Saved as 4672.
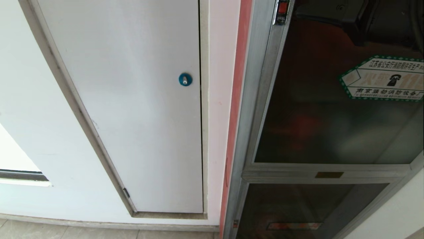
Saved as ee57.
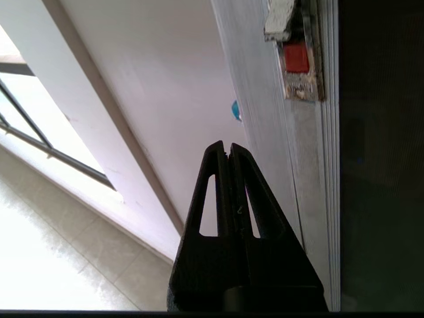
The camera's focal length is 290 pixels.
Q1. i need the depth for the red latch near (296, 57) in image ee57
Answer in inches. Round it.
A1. 6

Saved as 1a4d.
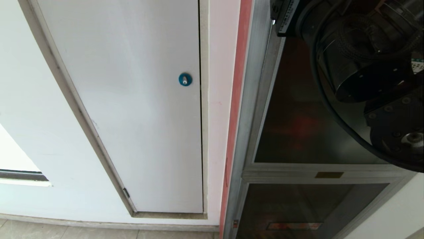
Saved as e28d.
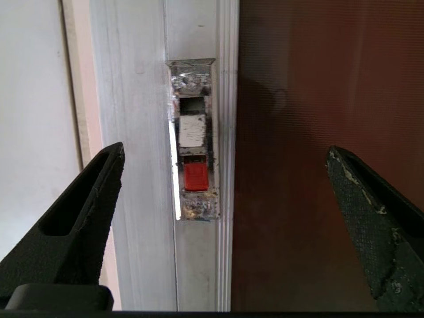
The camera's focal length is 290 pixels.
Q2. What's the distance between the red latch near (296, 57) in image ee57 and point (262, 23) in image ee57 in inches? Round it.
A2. 1

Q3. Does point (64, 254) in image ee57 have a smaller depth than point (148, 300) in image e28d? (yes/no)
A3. no

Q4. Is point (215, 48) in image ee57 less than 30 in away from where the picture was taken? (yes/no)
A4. yes

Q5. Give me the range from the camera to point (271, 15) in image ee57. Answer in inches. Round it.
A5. 6

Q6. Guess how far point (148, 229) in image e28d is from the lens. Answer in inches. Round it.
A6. 7

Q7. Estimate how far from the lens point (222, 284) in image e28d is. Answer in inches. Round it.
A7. 8

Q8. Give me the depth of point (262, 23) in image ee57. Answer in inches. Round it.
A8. 6

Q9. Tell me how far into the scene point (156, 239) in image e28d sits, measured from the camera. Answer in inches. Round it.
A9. 7

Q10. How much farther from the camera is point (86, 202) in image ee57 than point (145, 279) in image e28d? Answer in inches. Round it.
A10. 79

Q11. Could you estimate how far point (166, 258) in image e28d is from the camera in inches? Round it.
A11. 7

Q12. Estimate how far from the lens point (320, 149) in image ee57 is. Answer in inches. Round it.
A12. 8

